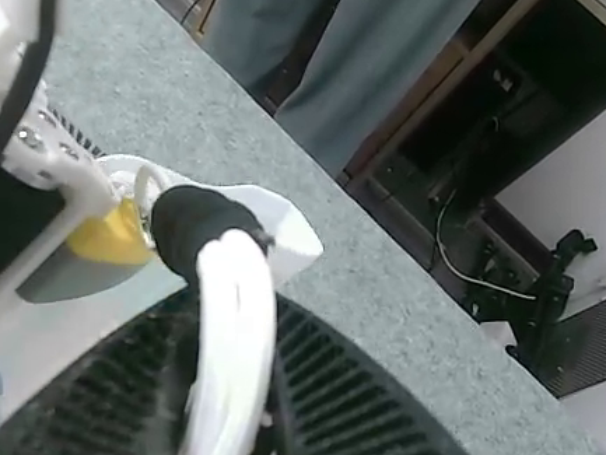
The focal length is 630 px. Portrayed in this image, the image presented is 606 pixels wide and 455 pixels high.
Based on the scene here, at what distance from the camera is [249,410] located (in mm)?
104

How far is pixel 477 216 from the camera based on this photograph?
5.932ft

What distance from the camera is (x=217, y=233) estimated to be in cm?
12.7

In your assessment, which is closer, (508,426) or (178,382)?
(178,382)

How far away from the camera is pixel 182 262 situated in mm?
131

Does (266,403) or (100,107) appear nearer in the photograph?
(266,403)

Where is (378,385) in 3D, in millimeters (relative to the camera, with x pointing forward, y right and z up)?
(99, 12, -24)

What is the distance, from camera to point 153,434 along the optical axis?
89 millimetres

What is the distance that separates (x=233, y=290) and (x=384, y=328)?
1.399ft

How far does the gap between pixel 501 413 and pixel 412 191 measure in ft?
4.16

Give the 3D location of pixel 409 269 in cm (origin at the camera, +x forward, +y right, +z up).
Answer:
(58.0, 9.7, -3.8)

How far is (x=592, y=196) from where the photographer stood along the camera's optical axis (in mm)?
1623

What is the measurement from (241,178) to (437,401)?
9.69 inches

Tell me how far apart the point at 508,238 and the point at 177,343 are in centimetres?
179.6

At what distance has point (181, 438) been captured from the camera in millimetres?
103

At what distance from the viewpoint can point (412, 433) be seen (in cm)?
9.0

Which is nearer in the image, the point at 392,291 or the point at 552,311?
the point at 392,291
